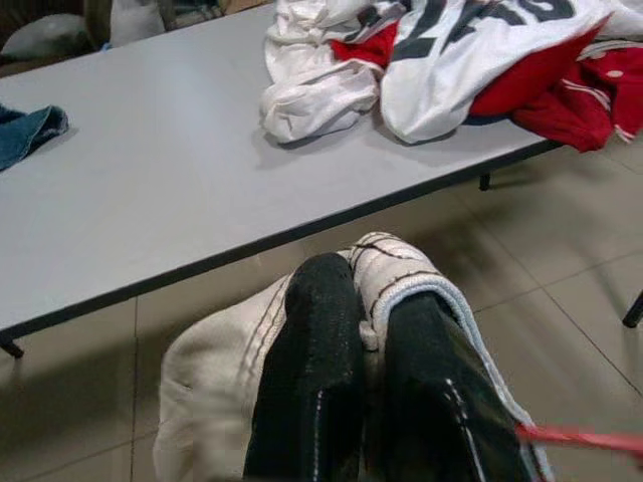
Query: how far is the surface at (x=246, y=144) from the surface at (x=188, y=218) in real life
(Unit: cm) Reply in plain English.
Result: Best guess: 12.7 centimetres.
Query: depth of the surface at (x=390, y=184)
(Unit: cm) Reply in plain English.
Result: 38.8 centimetres, roughly.
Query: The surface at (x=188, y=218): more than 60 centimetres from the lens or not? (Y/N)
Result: N
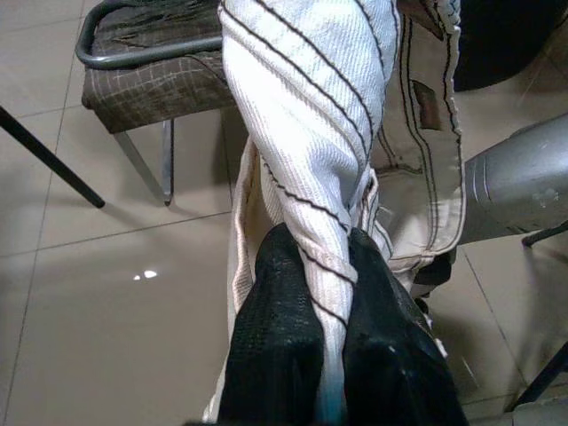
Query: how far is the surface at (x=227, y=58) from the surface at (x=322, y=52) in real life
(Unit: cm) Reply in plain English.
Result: Best guess: 1.8 centimetres.
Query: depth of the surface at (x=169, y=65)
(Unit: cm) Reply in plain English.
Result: 68.0 centimetres, roughly.
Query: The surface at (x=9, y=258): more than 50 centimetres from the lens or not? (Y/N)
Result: Y
